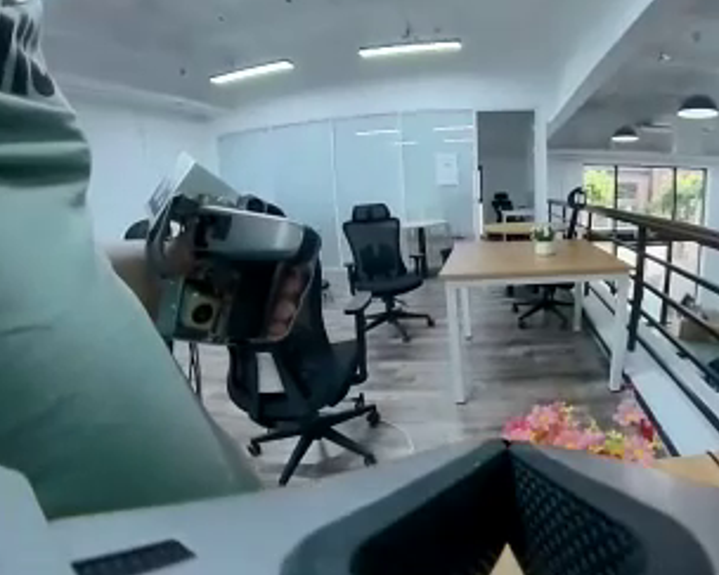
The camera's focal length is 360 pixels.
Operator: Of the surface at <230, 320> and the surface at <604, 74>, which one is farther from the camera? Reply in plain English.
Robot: The surface at <604, 74>, it's more distant.
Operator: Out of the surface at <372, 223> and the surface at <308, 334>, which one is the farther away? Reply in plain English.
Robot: The surface at <372, 223> is farther.
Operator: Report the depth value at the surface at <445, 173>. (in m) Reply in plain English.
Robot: The depth is 5.05 metres.
